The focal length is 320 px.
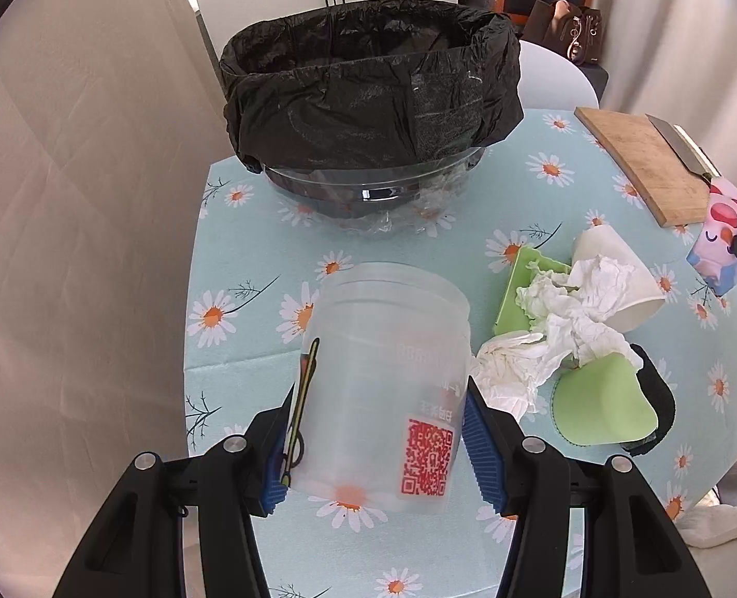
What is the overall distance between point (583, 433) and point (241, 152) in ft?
1.11

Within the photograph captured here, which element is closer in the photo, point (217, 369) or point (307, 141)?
point (307, 141)

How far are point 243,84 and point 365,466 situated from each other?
0.21 metres

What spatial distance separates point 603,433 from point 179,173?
893 millimetres

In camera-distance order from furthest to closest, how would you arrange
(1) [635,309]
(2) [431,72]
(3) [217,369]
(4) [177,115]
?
1. (4) [177,115]
2. (3) [217,369]
3. (1) [635,309]
4. (2) [431,72]

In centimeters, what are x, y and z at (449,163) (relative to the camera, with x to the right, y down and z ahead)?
(6.0, -10.2, 21.8)

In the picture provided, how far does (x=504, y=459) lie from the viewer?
0.07 m

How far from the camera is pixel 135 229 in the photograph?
46.9 centimetres

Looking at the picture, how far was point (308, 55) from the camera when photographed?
28.2 centimetres

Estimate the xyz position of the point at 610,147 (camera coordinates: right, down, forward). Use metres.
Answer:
(0.361, -0.232, 0.337)

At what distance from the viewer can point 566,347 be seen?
199 mm

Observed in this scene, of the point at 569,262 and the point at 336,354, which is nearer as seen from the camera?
the point at 336,354

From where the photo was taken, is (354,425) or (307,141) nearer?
(354,425)

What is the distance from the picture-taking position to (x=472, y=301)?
0.27 meters

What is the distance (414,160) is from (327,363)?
16.6 cm

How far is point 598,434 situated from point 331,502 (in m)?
0.20

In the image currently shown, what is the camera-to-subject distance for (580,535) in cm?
16.7

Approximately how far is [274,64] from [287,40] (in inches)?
1.32

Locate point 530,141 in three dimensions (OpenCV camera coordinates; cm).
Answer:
(22.0, -21.9, 36.1)

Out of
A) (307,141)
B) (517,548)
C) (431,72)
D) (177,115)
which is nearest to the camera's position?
(517,548)

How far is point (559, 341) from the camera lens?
202 mm

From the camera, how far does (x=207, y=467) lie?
0.06m

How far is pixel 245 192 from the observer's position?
366 millimetres
